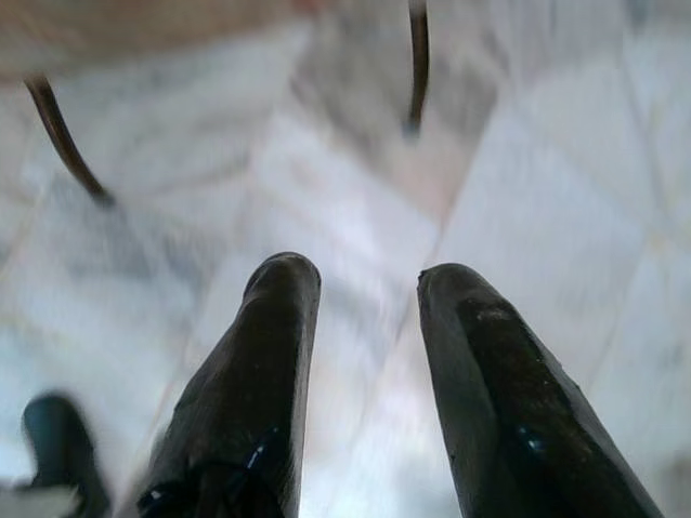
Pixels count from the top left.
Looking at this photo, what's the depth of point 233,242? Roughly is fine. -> 0.66 meters.
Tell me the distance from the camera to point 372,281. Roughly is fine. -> 0.67 meters.
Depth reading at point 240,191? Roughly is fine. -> 0.66 meters.
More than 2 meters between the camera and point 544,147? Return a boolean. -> False
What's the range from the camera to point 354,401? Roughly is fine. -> 0.65 meters.
